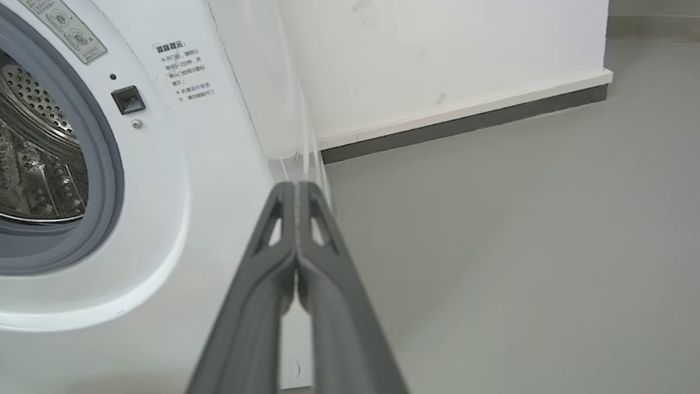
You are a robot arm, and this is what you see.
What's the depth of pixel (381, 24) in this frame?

roughly 87.1 cm

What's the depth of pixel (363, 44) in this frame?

roughly 89.4 cm

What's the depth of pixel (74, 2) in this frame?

roughly 26.6 cm

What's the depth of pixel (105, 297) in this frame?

roughly 46.3 cm

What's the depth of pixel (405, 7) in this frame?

roughly 85.4 cm

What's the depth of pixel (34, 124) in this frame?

roughly 67.0 cm

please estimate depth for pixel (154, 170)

roughly 36.3 cm

